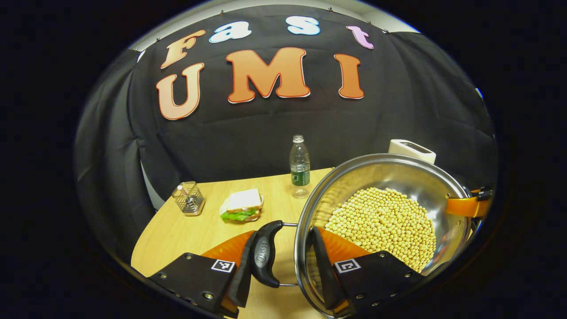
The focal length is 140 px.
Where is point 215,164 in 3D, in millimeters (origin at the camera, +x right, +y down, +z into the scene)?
(-346, 14, 677)

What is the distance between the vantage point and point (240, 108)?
0.554m

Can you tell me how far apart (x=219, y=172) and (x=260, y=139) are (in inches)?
11.97

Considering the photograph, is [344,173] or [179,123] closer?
[344,173]

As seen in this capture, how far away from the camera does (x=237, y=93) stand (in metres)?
0.515

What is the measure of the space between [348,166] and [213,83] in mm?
646

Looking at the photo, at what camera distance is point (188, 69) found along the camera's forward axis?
16.92 inches

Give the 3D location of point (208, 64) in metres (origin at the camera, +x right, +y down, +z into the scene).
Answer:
(-0.347, -0.515, 0.441)

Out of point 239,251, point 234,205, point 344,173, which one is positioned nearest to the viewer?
point 239,251

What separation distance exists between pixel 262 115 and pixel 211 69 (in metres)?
0.367

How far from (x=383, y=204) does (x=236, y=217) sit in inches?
13.86

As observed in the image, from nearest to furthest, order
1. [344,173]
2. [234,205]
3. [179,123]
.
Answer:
[344,173]
[234,205]
[179,123]

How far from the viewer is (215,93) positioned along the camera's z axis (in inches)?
19.98

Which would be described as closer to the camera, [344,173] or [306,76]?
[344,173]

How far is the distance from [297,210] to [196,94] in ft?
2.295

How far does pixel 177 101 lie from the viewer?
511 mm

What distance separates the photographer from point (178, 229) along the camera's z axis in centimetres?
32.5

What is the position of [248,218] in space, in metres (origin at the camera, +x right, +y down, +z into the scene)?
(-0.096, 0.181, 0.362)

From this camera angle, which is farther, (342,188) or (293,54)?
(293,54)

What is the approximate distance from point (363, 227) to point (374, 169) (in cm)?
10.0

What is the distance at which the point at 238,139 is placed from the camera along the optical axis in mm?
626

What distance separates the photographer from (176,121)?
54.5 cm

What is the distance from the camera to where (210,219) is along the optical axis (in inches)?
15.03
